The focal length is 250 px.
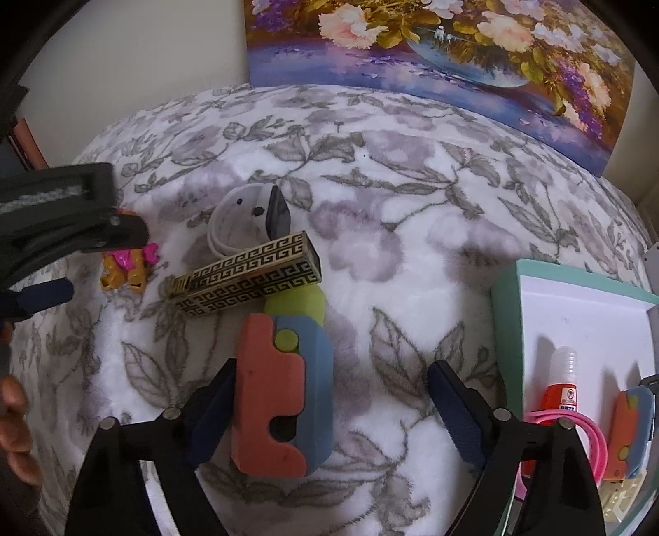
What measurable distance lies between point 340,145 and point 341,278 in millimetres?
116

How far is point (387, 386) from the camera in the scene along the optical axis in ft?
0.365

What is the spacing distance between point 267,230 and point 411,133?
0.588 feet

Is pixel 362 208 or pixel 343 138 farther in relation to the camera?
pixel 343 138

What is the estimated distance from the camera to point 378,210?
15.5cm

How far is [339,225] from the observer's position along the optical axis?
151mm

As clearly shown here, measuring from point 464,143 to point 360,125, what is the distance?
0.106m

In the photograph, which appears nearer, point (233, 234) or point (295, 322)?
point (295, 322)

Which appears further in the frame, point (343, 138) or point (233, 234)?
point (343, 138)

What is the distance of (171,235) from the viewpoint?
0.155 metres

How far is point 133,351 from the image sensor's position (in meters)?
0.118

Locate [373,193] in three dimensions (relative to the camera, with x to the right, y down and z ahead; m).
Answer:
(0.027, -0.065, 0.161)

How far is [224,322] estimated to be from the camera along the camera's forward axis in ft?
0.413

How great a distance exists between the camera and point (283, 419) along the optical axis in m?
0.090

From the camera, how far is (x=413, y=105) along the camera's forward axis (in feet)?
0.763

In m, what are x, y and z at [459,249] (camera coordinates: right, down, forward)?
(0.078, -0.025, 0.142)

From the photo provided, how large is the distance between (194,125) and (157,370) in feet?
0.951
